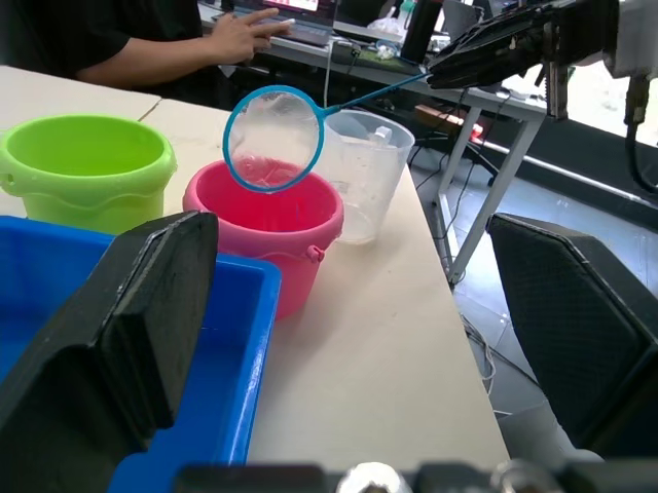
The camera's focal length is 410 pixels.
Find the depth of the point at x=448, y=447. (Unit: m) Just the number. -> 0.252
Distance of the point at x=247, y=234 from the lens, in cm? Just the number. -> 24.8
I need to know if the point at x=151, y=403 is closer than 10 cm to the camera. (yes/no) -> yes
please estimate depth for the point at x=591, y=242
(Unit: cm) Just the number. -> 7.2
